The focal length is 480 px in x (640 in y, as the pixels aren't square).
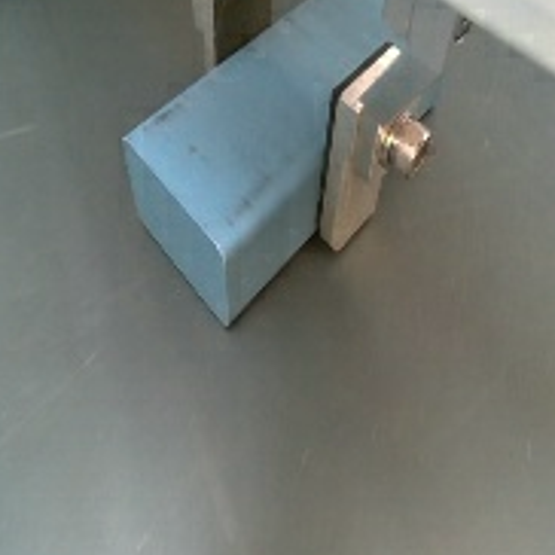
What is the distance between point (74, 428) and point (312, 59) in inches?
4.12

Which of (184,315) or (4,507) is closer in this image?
(4,507)

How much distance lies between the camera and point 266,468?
0.374ft

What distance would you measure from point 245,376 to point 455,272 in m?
0.066

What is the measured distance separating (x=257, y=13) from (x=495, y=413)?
0.367 feet

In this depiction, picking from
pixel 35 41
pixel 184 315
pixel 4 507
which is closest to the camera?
pixel 4 507

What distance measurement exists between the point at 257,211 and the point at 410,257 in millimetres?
49

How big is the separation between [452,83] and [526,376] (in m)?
0.088

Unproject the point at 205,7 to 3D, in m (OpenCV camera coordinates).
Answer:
(-0.021, -0.061, 0.139)

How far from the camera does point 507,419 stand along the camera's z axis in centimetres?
12.3

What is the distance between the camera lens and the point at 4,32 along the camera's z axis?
0.584 feet

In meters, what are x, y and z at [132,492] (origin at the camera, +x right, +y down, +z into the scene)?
(-0.034, 0.037, 0.110)

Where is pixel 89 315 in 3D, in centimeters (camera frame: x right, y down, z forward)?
(-5.1, 0.8, 12.8)

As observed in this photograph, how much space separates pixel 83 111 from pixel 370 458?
126mm

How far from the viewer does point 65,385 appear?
0.120m

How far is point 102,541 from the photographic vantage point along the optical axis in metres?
0.105

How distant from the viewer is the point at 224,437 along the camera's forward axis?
11.6 centimetres

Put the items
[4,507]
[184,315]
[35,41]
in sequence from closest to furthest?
[4,507], [184,315], [35,41]

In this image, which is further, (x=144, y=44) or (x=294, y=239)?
(x=144, y=44)

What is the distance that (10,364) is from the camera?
121 millimetres

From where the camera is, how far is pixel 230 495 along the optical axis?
0.363 feet

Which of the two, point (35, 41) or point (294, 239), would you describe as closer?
point (294, 239)

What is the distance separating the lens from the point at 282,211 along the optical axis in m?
0.129
